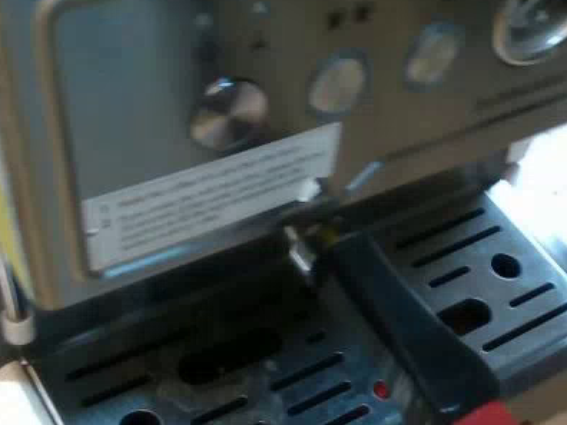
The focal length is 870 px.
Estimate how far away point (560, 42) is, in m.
0.257
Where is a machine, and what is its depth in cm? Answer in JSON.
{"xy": [321, 99], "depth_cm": 21.4}
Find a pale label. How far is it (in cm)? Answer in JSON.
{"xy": [208, 199], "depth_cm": 21.6}
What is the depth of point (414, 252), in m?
0.478
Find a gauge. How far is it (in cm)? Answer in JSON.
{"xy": [543, 12], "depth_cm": 24.2}
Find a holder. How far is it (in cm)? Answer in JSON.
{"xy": [408, 329], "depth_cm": 26.6}
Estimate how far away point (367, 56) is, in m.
0.212
